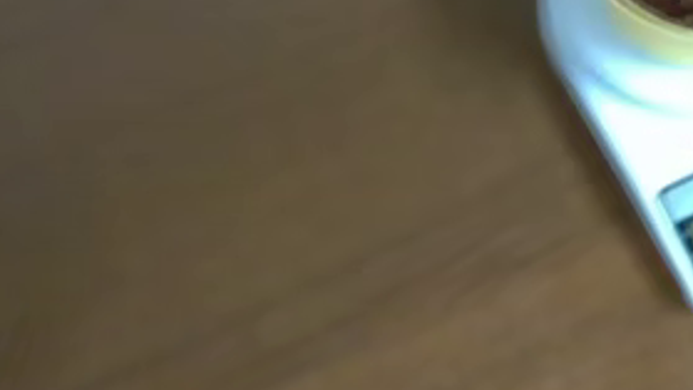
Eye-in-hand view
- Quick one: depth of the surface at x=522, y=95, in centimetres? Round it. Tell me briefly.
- The surface at x=522, y=95 has a depth from the camera of 41 cm.
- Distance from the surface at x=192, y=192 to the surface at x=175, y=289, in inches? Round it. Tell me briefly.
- Going straight from the surface at x=175, y=289 to the surface at x=192, y=192 covers 2 in.
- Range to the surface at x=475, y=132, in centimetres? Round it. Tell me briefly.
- The estimated depth of the surface at x=475, y=132 from the camera is 41 cm.
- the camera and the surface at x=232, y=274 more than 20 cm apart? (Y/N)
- Y.
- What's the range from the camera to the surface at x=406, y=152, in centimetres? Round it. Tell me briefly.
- The range from the camera to the surface at x=406, y=152 is 42 cm.
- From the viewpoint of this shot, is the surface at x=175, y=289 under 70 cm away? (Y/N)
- Y.
